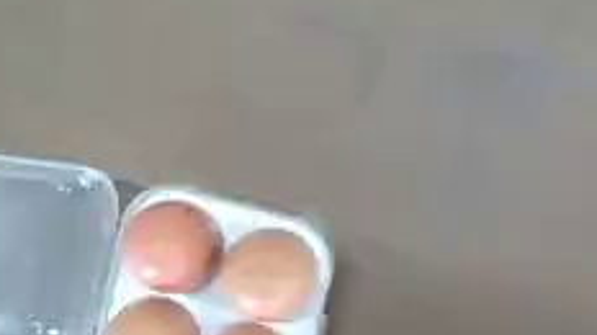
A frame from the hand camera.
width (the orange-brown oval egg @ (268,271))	44 mm
